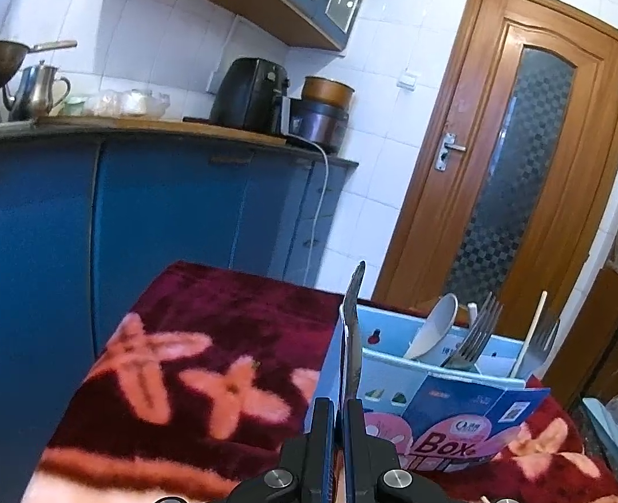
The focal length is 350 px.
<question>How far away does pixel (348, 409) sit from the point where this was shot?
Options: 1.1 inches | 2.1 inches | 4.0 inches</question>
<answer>4.0 inches</answer>
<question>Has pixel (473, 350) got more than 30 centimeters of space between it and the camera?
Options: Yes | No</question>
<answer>No</answer>
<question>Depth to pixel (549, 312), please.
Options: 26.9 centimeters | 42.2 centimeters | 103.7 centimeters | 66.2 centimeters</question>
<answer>26.9 centimeters</answer>
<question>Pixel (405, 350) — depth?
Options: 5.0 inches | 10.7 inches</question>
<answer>10.7 inches</answer>
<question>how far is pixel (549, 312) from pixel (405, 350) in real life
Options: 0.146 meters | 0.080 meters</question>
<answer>0.146 meters</answer>
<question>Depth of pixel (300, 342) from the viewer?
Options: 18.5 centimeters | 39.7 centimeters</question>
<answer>39.7 centimeters</answer>
